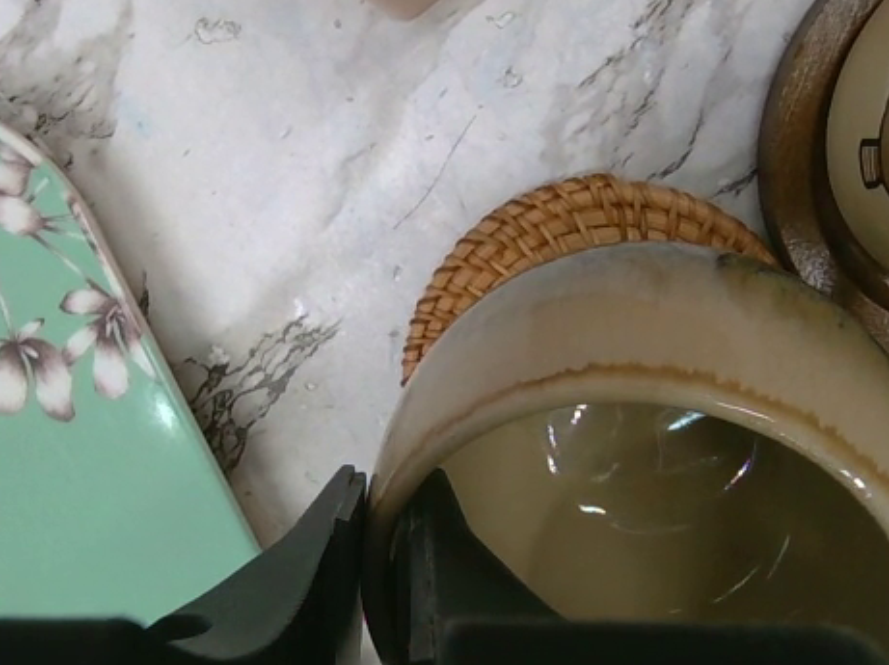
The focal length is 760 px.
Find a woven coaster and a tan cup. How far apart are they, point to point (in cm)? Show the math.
Woven coaster: pixel (573, 224), depth ≈ 18.9 cm
Tan cup: pixel (672, 477), depth ≈ 17.2 cm
Difference in the image plane ≈ 6.4 cm
Depth difference = 18.9 - 17.2 = 1.7 cm
Straight-line distance = √(difference in the image plane² + depth difference²) = √(6.4² + 1.7²) = 6.6 cm
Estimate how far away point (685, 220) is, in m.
0.19
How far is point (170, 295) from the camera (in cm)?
21.9
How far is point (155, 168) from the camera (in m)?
0.21
